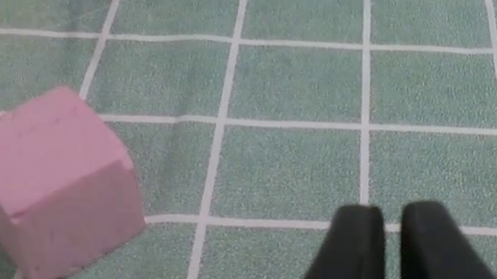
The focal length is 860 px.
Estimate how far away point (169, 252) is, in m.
0.249
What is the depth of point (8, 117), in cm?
23.9
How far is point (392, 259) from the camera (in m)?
0.109
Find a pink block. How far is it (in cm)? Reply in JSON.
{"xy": [48, 184], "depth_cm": 22.2}
